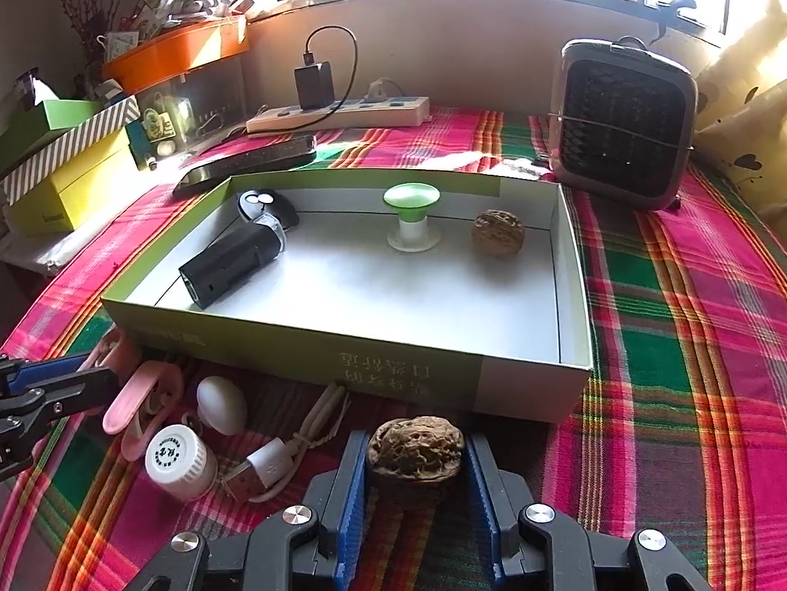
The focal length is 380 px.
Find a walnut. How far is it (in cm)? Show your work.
Pixel: (499, 233)
Edge pixels: (473, 229), (524, 239)
Apparent size = √((524 - 473)² + (239 - 229)²) = 52 px
True size ≈ 2.9 cm
Distance = focal length · true size / apparent size = 380 · 2.9 / 52 = 21.2 cm
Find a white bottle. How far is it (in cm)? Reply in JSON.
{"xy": [180, 463], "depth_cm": 11.7}
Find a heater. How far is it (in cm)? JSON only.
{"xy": [625, 119], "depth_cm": 21.2}
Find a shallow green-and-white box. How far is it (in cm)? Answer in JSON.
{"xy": [355, 358], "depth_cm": 13.5}
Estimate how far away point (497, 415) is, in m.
0.148
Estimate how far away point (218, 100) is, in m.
0.494
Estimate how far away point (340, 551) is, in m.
0.072
